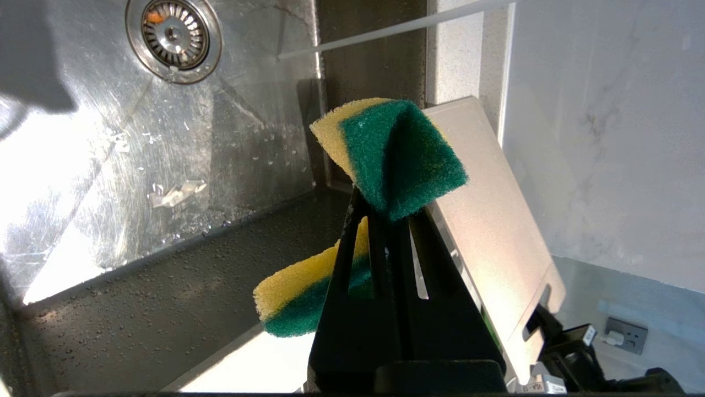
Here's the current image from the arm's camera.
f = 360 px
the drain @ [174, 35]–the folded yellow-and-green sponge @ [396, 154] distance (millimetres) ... 451
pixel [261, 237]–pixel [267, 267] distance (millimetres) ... 77
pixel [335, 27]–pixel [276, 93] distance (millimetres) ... 137
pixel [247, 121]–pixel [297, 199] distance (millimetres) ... 158
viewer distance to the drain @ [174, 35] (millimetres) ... 444
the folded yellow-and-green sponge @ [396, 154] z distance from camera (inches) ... 4.4
